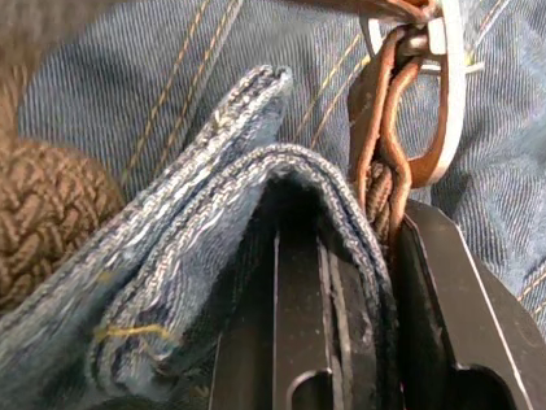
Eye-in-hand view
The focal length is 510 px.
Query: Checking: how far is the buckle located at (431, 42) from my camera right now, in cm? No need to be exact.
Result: It's about 8 centimetres away.
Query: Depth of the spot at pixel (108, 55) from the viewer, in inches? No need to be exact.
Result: The camera is 5 inches from the spot at pixel (108, 55).
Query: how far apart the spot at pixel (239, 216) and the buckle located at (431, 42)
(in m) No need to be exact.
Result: Approximately 0.04 metres.
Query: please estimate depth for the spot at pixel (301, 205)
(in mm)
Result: Approximately 74 millimetres.
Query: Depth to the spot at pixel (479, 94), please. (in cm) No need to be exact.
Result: About 17 centimetres.
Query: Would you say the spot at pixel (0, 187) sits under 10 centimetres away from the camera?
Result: Yes.
